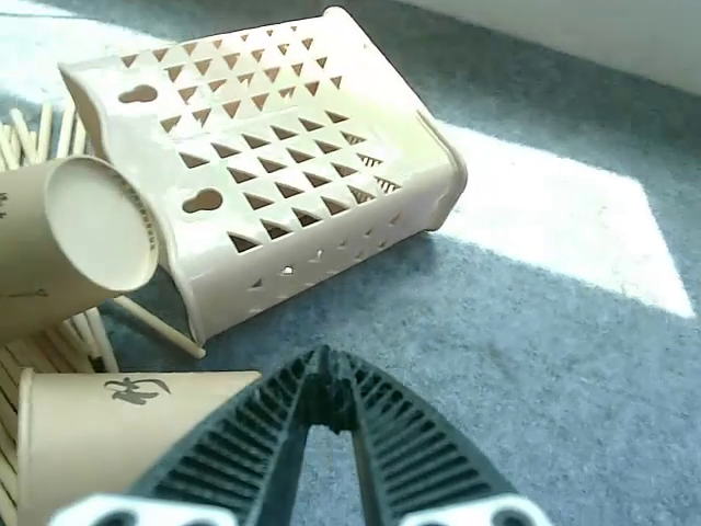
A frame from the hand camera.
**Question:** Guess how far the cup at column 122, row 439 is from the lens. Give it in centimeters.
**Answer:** Approximately 17.0 cm

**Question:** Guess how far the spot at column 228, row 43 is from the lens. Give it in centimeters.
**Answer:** Approximately 28.8 cm

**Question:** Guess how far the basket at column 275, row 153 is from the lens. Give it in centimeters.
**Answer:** Approximately 25.3 cm

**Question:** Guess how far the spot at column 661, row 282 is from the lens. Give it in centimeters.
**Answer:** Approximately 33.4 cm

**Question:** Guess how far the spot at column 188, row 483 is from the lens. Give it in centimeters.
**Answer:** Approximately 8.3 cm

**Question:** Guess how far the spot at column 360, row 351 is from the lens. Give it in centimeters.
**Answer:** Approximately 27.1 cm

